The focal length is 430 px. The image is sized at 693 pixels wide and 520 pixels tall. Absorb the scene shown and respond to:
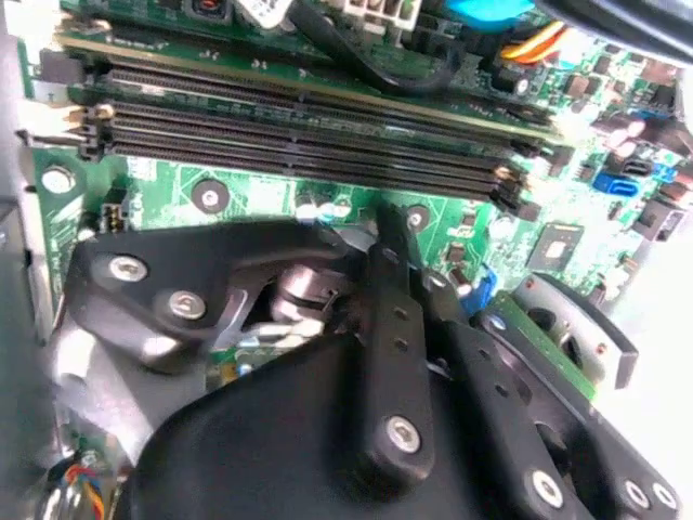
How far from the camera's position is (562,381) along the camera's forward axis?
0.105 m

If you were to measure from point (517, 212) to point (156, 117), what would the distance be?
0.120 meters

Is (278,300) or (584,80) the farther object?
(584,80)

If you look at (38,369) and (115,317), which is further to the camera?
(38,369)

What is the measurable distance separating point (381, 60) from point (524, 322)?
0.344 ft

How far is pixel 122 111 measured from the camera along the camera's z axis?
0.117 meters

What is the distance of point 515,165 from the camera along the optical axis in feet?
0.515

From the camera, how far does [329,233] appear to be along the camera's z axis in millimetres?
119

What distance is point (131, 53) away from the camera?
84 millimetres

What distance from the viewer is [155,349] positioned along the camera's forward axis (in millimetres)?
68

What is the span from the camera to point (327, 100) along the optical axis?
0.128m

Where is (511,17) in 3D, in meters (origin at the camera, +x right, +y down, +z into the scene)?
(0.038, -0.055, 0.098)

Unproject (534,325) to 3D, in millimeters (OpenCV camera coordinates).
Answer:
(68, 25, 155)

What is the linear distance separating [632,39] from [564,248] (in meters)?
0.124

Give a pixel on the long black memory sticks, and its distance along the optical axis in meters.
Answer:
(303, 141), 0.135 meters

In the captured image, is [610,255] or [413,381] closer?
[413,381]

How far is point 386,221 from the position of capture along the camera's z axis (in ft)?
0.466

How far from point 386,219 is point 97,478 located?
182mm
